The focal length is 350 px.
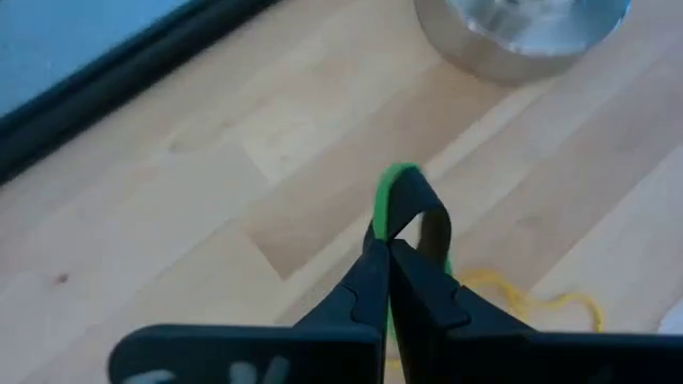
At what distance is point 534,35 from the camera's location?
196 mm

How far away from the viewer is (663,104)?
0.23 meters

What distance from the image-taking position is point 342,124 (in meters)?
0.21

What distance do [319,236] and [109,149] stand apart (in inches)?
5.38

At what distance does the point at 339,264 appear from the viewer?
0.20 meters

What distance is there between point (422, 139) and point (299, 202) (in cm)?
8.5

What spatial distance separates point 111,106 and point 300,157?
0.12 meters

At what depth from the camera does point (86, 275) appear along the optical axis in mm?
190

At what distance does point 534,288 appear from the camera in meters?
0.20

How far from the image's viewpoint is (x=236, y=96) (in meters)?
0.22

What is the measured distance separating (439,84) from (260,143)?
120 mm

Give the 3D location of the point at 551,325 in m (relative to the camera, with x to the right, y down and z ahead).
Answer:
(0.117, 0.074, 0.194)

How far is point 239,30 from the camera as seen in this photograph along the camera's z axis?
0.23 meters

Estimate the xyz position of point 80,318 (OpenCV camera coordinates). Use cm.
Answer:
(-14.3, 6.6, 18.5)
